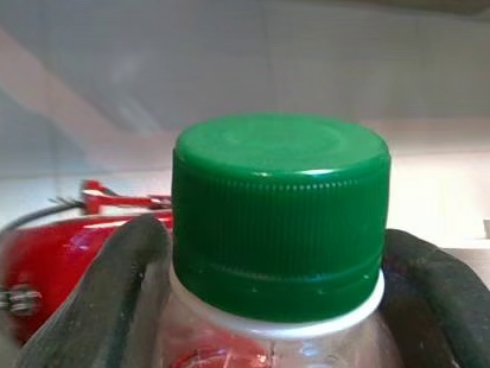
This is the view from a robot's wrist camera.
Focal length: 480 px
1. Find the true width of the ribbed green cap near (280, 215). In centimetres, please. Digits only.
3.0
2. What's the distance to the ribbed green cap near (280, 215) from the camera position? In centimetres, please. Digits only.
5.9
